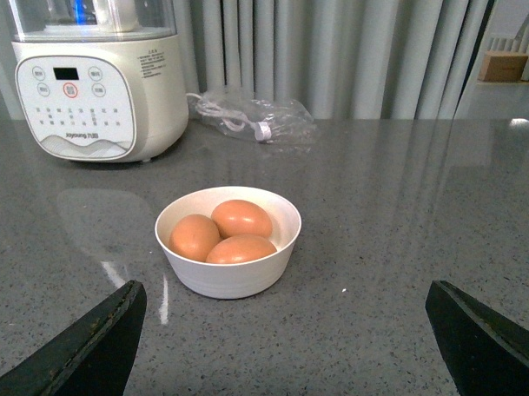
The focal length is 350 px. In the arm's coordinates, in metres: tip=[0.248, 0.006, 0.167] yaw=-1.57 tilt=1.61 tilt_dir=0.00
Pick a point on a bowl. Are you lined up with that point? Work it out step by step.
Bowl: pixel (228, 281)
Going straight down, the gripper lands: below the picture
Offset right in the picture ≈ -0.027 m
Offset up in the picture ≈ 0.117 m
Picture right, in the arm's axes = (cos(yaw), sin(yaw)) = (cos(-1.57), sin(-1.57)) = (0.001, -1.000)
Picture up, in the arm's axes = (-sin(yaw), cos(yaw)) = (1.000, 0.001)
Move = offset right × picture right + offset up × picture up = -0.027 × (0.001, -1.000) + 0.117 × (1.000, 0.001) = (0.117, 0.027) m
New position = tip + move = (0.248, 0.006) + (0.117, 0.027) = (0.365, 0.033) m
Length of the move = √(0.117² + 0.027²) = 0.120 m
Lined up (within 0.02 m)? 0.120 ≥ 0.02, so no
